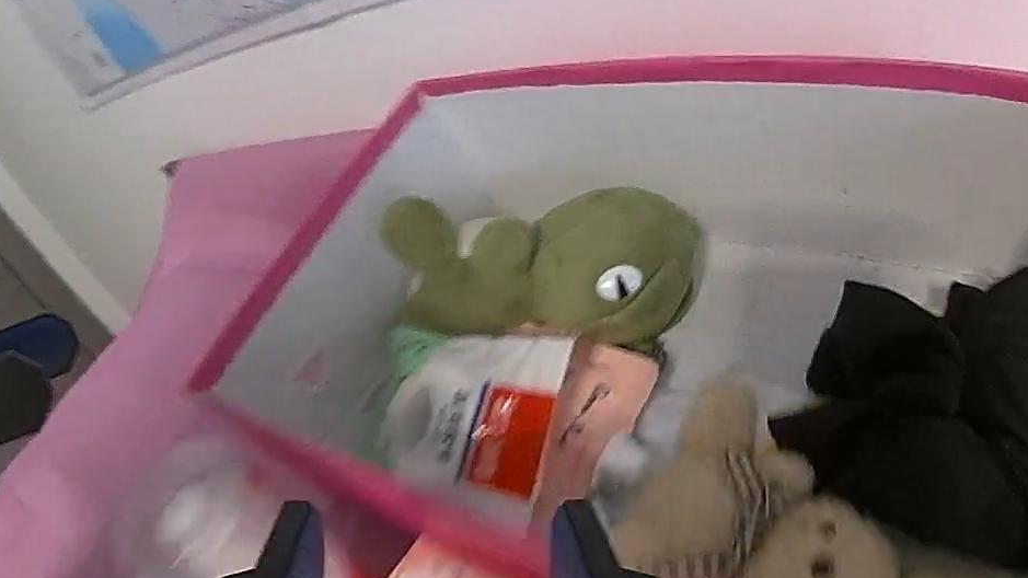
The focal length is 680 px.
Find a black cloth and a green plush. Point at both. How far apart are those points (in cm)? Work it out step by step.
Black cloth: at (948, 427), depth: about 13.7 cm
Green plush: at (608, 264), depth: about 23.5 cm
Difference across the image: about 8.6 cm
Depth difference = 23.5 - 13.7 = 9.8 cm
Distance = sqrt(difference across the image^2 + depth difference^2) = sqrt(8.6^2 + 9.8^2) = 13.0 cm
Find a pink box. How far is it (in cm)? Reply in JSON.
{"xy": [917, 180], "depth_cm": 18.6}
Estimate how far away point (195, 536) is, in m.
0.164
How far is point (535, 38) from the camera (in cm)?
30.4
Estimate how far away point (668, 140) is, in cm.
24.4
